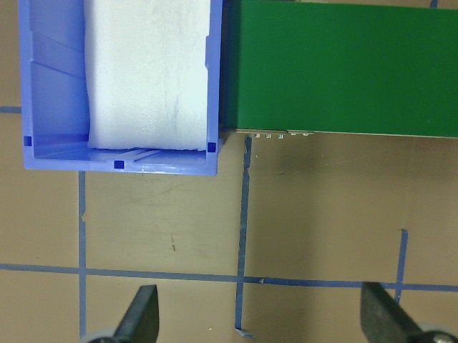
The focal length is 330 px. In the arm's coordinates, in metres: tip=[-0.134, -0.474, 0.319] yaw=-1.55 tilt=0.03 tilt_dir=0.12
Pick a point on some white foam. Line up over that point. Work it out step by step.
White foam: at (147, 76)
Going straight down, the gripper lands at: (241, 193)
Offset right in the picture: about -0.122 m
Offset up in the picture: about 0.162 m
Picture right, in the arm's axes = (cos(yaw), sin(yaw)) = (cos(-1.55), sin(-1.55)) = (0.021, -1.000)
Picture up, in the arm's axes = (-sin(yaw), cos(yaw)) = (1.000, 0.021)
Move = offset right * picture right + offset up * picture up = -0.122 * (0.021, -1.000) + 0.162 * (1.000, 0.021) = (0.159, 0.125) m
Target = tip + move = (-0.134, -0.474) + (0.159, 0.125) = (0.025, -0.349) m
Length of the move = sqrt(0.159^2 + 0.125^2) = 0.202 m
Lined up already (within 0.02 m)? 0.202 >= 0.02, so no
